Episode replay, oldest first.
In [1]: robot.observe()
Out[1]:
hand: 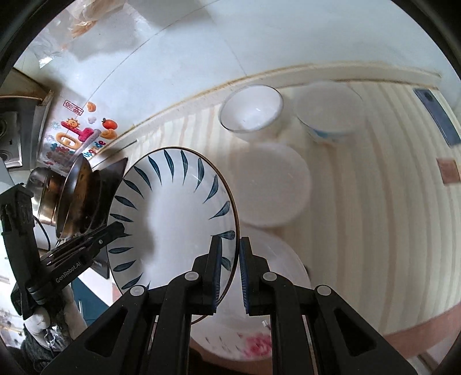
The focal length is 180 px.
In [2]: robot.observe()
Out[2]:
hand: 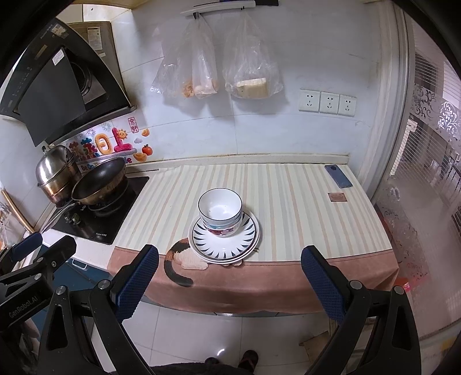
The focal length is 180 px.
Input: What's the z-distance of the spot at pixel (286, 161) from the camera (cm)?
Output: 75.8
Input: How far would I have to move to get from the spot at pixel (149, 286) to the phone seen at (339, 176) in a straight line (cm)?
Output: 82.2
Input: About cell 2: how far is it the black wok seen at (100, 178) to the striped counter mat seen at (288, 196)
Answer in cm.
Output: 85.3
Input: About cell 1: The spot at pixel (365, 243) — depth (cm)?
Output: 18.1
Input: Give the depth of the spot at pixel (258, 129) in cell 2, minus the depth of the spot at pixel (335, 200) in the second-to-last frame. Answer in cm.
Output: 46.3
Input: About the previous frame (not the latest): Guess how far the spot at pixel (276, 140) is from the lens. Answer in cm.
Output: 28.7
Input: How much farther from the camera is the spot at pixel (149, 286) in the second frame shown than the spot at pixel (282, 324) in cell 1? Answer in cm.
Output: 40.7
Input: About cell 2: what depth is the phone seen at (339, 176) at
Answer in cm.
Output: 65.0
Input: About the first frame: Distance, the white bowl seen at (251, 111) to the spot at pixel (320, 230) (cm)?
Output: 24.4
